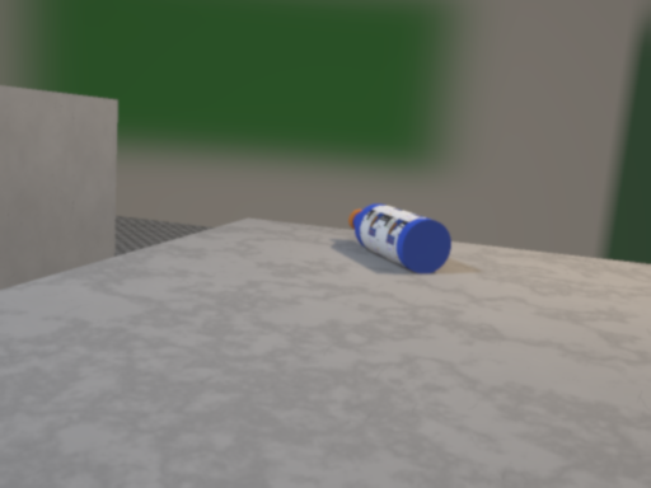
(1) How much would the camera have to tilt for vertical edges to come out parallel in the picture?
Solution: 10 deg
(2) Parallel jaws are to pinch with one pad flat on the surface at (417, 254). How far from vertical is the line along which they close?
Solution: 90 deg
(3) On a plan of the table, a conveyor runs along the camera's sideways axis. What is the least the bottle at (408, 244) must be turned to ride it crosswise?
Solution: 21 deg
